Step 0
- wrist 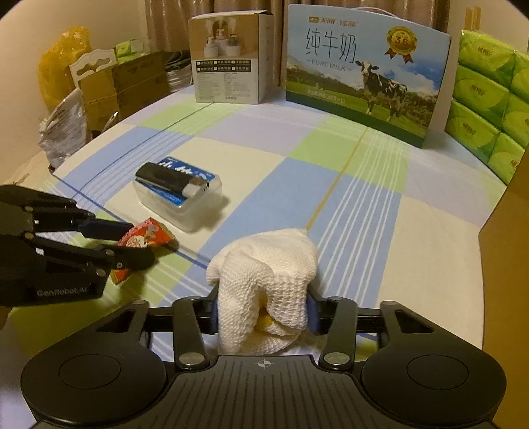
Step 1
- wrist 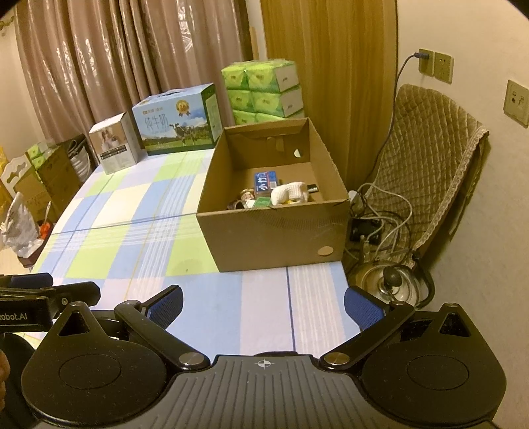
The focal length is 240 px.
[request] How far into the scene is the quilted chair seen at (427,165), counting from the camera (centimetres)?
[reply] 62.0 cm
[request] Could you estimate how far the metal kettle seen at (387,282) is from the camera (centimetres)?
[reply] 48.1 cm
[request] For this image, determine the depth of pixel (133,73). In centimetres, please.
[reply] 123.3 cm
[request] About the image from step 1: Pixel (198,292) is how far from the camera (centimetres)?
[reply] 39.3 cm
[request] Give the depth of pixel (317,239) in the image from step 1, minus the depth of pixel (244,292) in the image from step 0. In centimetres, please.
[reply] 25.3 cm
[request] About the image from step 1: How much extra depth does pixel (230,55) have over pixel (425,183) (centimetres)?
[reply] 64.9 cm
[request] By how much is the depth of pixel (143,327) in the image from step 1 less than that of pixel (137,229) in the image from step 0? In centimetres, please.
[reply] 12.8 cm
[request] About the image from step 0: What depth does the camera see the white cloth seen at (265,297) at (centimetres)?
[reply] 11.6 cm
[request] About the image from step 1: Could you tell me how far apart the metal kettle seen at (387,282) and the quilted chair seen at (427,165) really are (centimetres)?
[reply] 41.0 cm
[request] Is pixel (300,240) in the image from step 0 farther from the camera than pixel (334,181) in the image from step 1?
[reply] no
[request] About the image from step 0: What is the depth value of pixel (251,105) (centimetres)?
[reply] 41.6 cm
